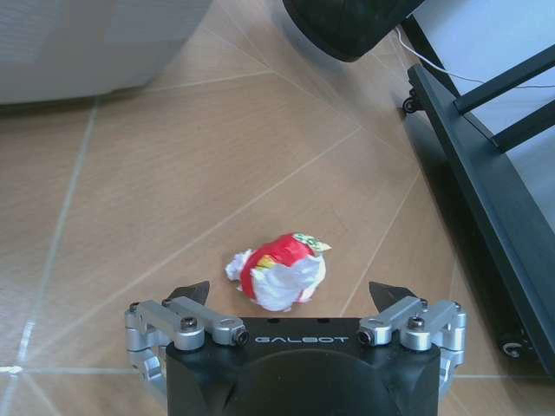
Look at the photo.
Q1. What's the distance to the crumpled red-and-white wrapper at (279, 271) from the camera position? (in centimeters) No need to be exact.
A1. 24

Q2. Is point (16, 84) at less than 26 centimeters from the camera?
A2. Yes

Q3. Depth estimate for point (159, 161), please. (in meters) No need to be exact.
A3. 0.29

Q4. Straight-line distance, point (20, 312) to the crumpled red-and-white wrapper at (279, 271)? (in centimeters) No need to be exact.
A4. 15

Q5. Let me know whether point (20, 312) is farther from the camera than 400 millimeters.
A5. No

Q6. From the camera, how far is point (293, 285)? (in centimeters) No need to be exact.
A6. 23

